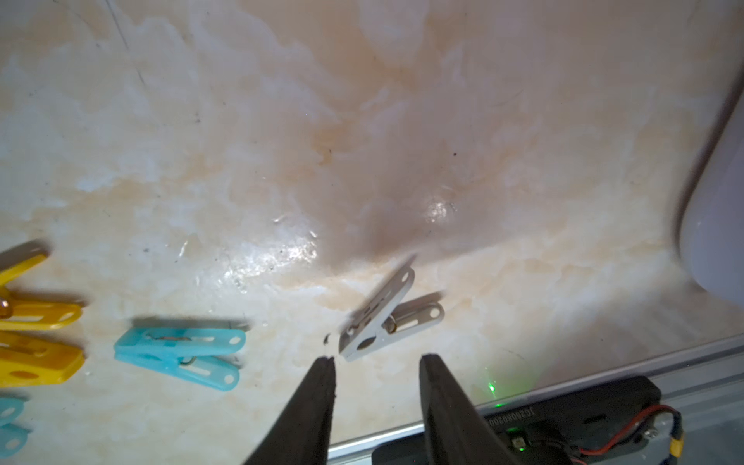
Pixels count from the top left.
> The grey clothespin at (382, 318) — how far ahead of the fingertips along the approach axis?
0.033 m
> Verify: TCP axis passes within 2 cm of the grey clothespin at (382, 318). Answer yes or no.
yes
